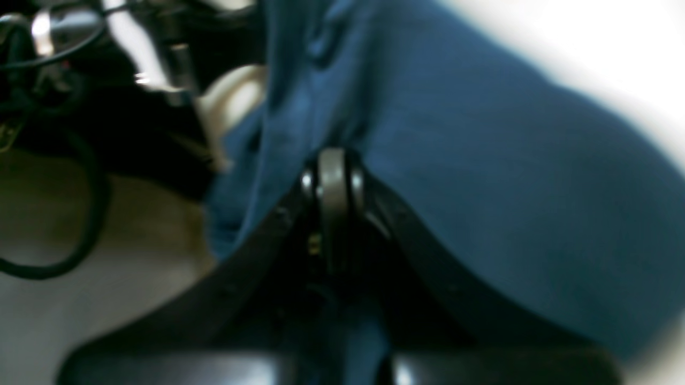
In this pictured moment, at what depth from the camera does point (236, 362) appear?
0.036 meters

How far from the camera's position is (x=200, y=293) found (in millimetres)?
56

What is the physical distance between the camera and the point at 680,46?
10.4 cm

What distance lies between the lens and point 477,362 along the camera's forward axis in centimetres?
3.6

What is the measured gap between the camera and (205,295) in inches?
2.19

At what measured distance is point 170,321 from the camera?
49 mm

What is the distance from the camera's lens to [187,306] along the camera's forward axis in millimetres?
52
